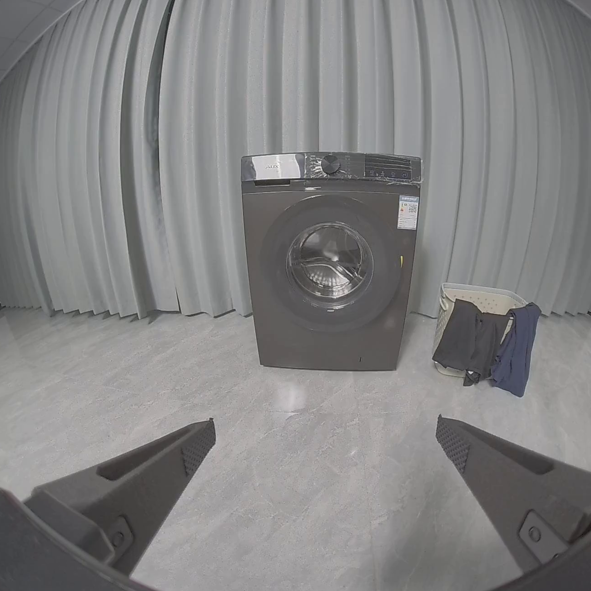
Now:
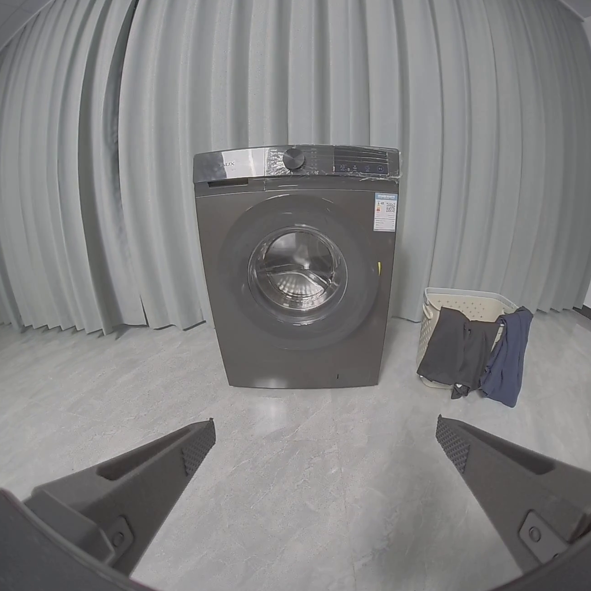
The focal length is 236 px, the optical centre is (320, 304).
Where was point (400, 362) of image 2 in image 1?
[417, 352]
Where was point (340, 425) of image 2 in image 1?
[361, 402]
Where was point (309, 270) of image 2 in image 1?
[337, 262]
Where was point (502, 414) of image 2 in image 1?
[510, 402]
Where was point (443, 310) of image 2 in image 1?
[457, 302]
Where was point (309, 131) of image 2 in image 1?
[338, 136]
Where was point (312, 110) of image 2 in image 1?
[341, 116]
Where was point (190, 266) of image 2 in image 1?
[223, 258]
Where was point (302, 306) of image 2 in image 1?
[332, 294]
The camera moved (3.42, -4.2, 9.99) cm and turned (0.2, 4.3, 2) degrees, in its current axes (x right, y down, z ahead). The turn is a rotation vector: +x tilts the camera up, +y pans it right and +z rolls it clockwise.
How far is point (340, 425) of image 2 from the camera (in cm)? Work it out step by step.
Same point in image 1: (361, 402)
Lens distortion: too large to triangulate
Estimated depth ~ 73.4 cm
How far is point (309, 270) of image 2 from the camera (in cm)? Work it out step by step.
Same point in image 1: (337, 262)
Lens distortion: small
With the camera's turn undone = (337, 262) rotated by (-0.2, -4.3, -2) degrees = (318, 263)
Shift in x = 318 - 309 = 9 px, too small to triangulate
Estimated depth ~ 69.7 cm
